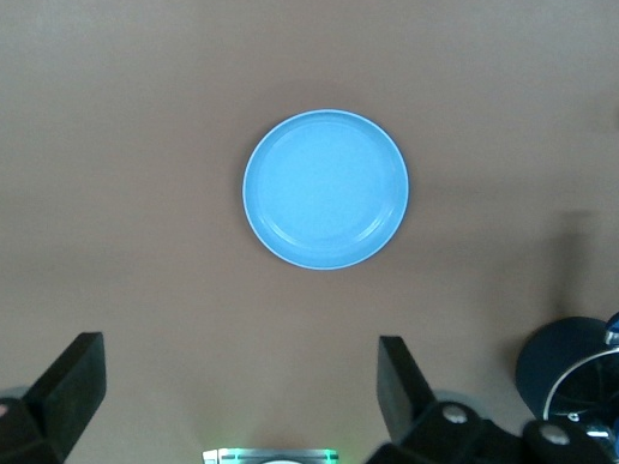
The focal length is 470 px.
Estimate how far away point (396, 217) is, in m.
0.574
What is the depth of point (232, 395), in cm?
65.1
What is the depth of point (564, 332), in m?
0.594
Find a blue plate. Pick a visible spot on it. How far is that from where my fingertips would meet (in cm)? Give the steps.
Where the fingertips would meet: at (245, 347), depth ≈ 16.4 cm
Blue plate: at (325, 187), depth ≈ 57.8 cm
Forward = object depth − fingertip depth = 57.8 − 16.4 = 41.4 cm
Right of the fingertips ≈ 7.2 cm
Down from the fingertips ≈ -4.8 cm
Total distance = √(forward² + right² + down²) = √(41.4² + 7.2² + (-4.8)²) = 42.3 cm
